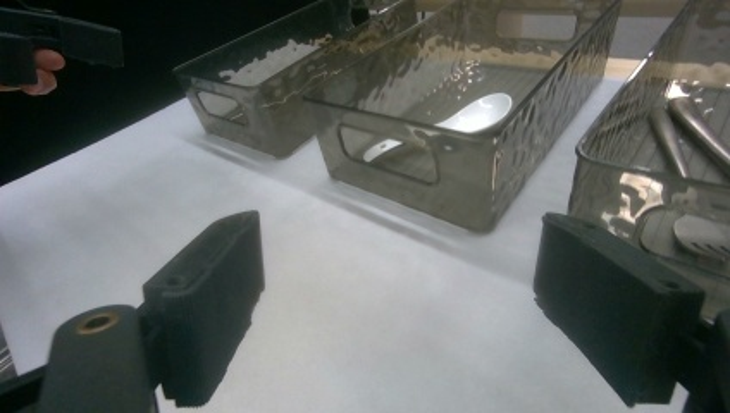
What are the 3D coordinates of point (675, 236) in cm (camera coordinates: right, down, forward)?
(13.8, 1.3, 16.5)

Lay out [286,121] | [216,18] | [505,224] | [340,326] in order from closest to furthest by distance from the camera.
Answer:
1. [340,326]
2. [505,224]
3. [286,121]
4. [216,18]

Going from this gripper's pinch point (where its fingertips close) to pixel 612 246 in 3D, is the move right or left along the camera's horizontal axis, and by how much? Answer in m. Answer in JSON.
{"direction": "right", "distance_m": 0.042}

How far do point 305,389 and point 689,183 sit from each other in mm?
195

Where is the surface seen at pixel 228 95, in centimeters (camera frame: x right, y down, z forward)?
(-12.6, -10.3, 34.5)

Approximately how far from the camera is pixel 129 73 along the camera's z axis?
53.3 centimetres

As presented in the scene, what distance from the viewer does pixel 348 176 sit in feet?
0.997

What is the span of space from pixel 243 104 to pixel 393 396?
0.893ft

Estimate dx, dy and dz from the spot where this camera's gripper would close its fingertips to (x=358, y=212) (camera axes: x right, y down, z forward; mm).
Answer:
(-13, -2, 175)

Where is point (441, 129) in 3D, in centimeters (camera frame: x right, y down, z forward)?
(4.4, -4.3, 21.1)

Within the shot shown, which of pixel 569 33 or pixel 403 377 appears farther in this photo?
pixel 569 33

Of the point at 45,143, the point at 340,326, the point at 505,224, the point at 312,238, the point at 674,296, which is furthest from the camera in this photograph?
the point at 45,143

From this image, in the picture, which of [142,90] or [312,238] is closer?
[312,238]

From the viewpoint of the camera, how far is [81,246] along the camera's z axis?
1.044 ft

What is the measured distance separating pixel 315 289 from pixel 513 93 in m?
0.281

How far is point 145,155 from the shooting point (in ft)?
1.395

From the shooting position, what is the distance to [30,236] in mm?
344

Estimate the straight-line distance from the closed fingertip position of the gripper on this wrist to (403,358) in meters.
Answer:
0.111

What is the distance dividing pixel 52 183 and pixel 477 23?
507 millimetres

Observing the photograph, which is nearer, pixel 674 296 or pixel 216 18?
pixel 674 296

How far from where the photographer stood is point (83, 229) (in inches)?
13.31

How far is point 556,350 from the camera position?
0.184m

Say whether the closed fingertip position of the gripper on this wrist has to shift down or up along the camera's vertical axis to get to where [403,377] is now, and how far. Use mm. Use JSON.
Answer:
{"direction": "down", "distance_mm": 79}

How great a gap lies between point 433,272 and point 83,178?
401 mm

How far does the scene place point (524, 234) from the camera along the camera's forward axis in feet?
0.793

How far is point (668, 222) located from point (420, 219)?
14.2cm

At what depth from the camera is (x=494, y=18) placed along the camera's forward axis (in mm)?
406
